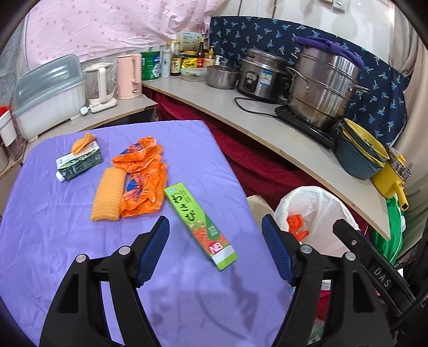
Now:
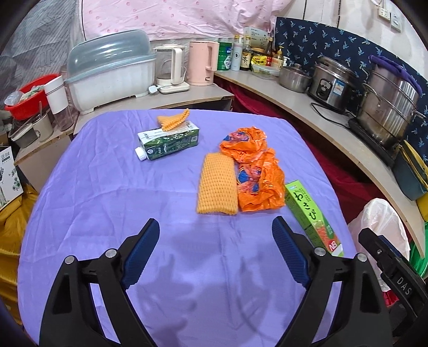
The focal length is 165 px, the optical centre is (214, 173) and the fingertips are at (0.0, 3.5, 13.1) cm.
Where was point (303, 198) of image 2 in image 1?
[182, 200]
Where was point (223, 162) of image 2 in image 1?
[115, 175]
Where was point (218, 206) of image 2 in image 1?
[102, 214]
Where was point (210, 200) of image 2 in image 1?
[97, 209]
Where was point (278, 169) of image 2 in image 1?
[164, 173]
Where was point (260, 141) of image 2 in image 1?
[145, 150]
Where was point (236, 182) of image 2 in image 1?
[122, 191]
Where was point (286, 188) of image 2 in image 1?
[165, 191]
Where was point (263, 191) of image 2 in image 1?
[140, 197]
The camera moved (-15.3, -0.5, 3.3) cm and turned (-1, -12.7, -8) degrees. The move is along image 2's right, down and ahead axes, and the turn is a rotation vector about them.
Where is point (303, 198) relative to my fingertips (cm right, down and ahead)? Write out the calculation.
Match in image 1: (182, 200)
Lens distortion: too large to triangulate
Estimated depth ~ 25.5 cm
Right of the camera ~ 15.4 cm
Down from the camera ~ 4.4 cm
Offset = (right, down, depth) - fingertips = (15.4, 4.4, 25.5) - (0.0, 3.5, 13.1) = (15.4, 0.9, 12.4) cm
Would the fingertips close on that exact spot? no
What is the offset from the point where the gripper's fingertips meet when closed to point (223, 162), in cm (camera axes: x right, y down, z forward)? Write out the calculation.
Match in image 1: (115, 175)
Lens distortion: too large to triangulate
Estimated depth ~ 30.5 cm
Right of the camera = (x - centre x) * depth / focal length = (223 - 214) * 30.5 / 165 = 1.7 cm
Down from the camera = (y - centre y) * depth / focal length = (162 - 173) * 30.5 / 165 = -2.0 cm
Offset = (right, down, depth) - fingertips = (1.7, -2.0, 30.5) - (0.0, 3.5, 13.1) = (1.7, -5.5, 17.4) cm
Would the fingertips close on that exact spot? no
